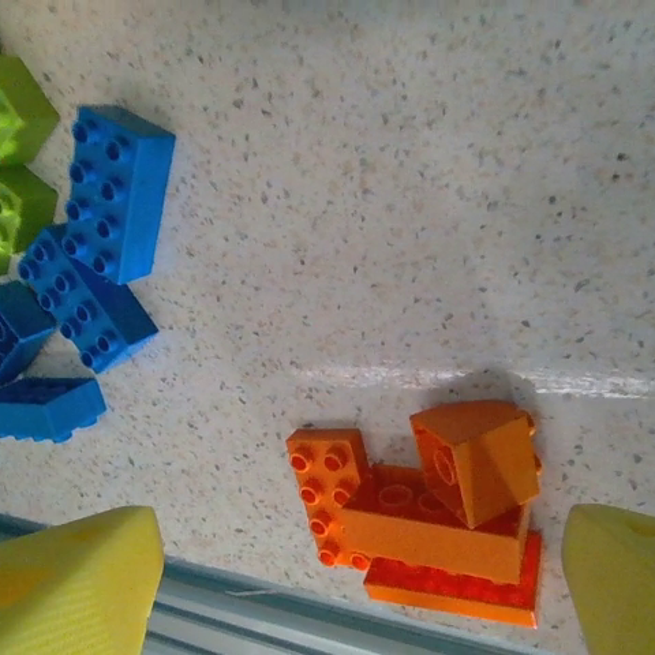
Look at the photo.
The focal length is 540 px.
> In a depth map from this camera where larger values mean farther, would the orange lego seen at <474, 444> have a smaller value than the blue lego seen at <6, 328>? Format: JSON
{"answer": "yes"}
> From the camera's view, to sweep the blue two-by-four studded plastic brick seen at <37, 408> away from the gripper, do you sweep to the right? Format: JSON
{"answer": "no"}
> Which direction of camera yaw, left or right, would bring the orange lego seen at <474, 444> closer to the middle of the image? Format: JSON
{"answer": "right"}
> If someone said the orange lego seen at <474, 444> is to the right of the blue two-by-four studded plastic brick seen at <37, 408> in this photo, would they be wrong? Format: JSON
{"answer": "no"}
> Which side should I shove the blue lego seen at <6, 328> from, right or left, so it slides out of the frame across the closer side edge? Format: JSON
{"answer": "right"}
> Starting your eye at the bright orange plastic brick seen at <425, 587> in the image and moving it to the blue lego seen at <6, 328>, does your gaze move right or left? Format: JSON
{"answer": "left"}
